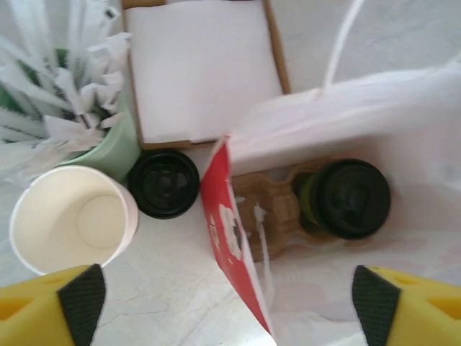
[request] Getting the brown card carrier to the coffee means moving it which way on screen, right or left?
[reply] right
[request] Which way must the packet cup at pixel (119, 151) move to reach the brown card carrier, left or right?
[reply] right
[request] Which way across the photo must the cream cup at pixel (71, 216) be dragged so that it reaches the coffee? Answer right or left.
[reply] right
[request] Does 10 centimeters of forward motion undershoot the brown card carrier, in terms of where the gripper's fingertips end up? Answer yes or no.
[reply] yes
